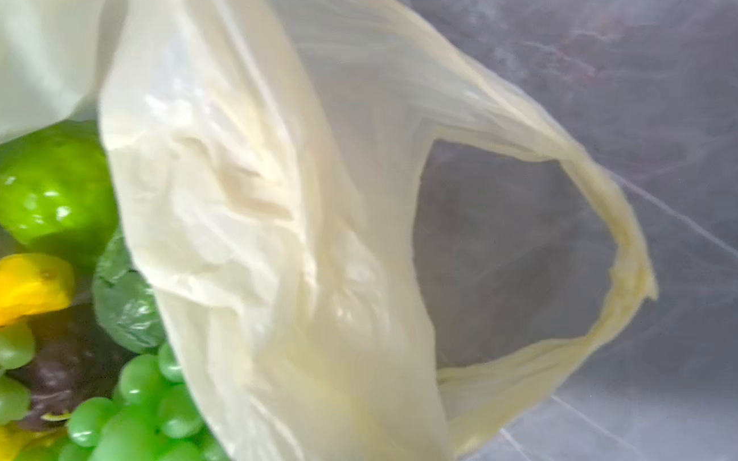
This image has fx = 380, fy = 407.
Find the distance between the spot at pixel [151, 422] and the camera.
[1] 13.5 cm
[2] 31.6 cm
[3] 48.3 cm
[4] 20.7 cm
1
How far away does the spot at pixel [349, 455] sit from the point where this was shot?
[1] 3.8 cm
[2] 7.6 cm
2
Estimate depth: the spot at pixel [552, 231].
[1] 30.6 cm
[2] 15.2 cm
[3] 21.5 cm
2
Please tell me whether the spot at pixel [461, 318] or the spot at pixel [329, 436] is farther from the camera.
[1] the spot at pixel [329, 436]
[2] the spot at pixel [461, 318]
2
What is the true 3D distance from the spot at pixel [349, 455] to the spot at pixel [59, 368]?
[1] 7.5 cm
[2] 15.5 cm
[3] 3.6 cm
2
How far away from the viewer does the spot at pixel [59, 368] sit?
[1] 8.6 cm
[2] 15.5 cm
2
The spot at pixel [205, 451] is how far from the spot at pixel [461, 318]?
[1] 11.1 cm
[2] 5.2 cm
1
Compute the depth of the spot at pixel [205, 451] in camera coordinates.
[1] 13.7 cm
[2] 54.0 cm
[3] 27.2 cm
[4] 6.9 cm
1
